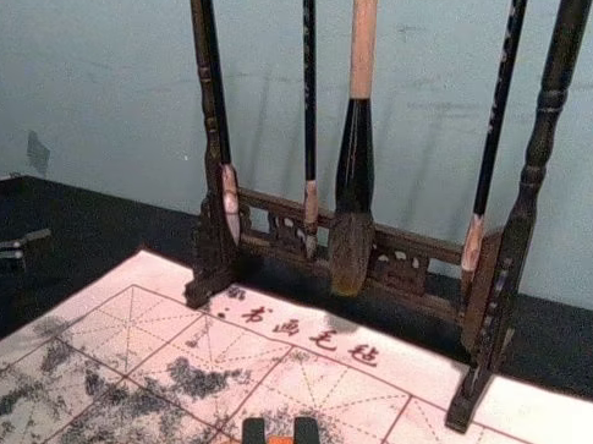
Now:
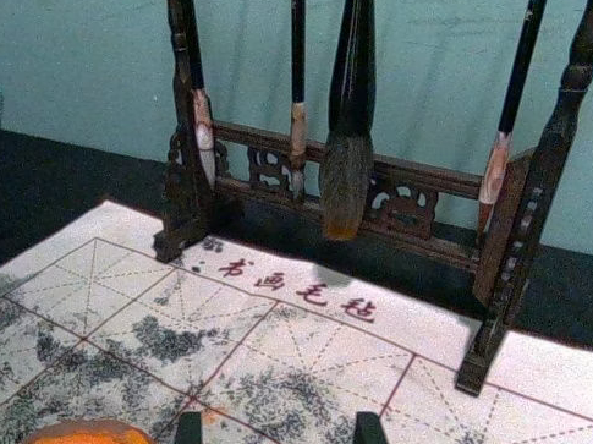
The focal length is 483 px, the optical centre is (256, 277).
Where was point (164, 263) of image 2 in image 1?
[194, 309]
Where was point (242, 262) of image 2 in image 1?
[262, 309]
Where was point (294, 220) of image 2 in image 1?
[308, 274]
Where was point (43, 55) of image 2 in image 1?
[87, 119]
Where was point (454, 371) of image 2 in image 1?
[444, 411]
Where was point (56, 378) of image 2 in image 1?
[103, 410]
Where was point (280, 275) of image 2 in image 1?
[295, 322]
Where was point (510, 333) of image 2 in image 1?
[496, 378]
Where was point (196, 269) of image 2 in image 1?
[221, 315]
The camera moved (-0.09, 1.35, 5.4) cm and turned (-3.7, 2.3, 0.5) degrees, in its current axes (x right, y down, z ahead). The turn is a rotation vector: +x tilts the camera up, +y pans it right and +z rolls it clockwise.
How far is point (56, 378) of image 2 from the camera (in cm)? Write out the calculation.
Same point in image 1: (103, 410)
Lens distortion: small
Corrected for the turn = (103, 410) rotated by (3.7, -2.3, -0.5) degrees = (85, 380)
Disparity in x = 85 - 56 = 29 px
Pixels from centre = 85 - 256 = -171 px
Depth = (focal length * move right - pixels from centre * move ahead) / disparity = (483 * (-0.09) - (-171) * 5.4) / 29 = (-43.47 - (-923.4)) / 29 = 879.93 / 29 = 30.3 cm
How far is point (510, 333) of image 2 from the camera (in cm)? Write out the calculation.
Same point in image 1: (496, 378)
Lens distortion: small
Corrected for the turn = (496, 378) rotated by (3.7, -2.3, -0.5) degrees = (471, 342)
Disparity in x = 471 - 510 = -39 px
Pixels from centre = 471 - 256 = 215 px
Depth = (focal length * move right - pixels from centre * move ahead) / disparity = (483 * (-0.09) - 215 * 5.4) / (-39) = (-43.47 - 1161) / (-39) = -1204.47 / (-39) = 30.9 cm
